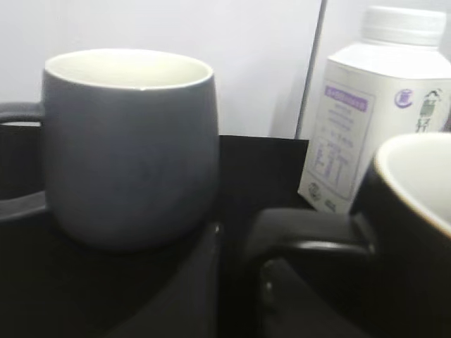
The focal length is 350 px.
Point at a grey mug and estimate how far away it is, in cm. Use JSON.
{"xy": [127, 116], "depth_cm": 13.7}
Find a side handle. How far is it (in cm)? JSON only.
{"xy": [22, 207], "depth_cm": 17.8}
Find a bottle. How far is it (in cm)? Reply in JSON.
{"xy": [387, 84], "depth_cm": 16.3}
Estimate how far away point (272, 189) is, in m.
0.23
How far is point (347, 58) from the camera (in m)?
0.18
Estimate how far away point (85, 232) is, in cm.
16.0
